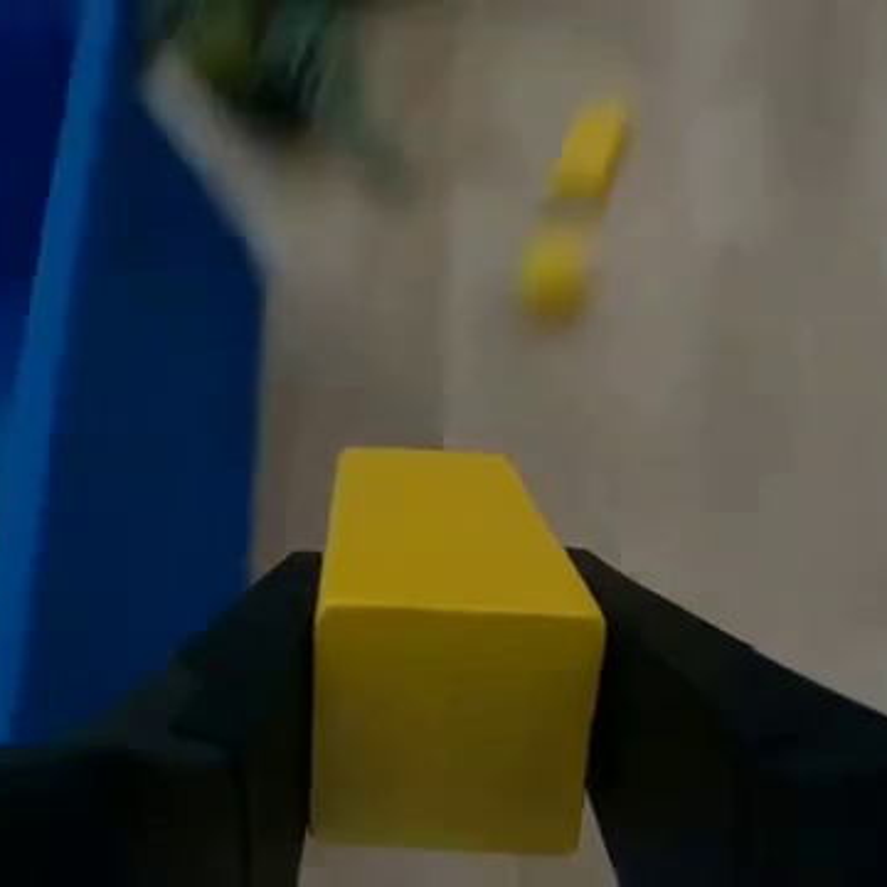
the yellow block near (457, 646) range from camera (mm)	78
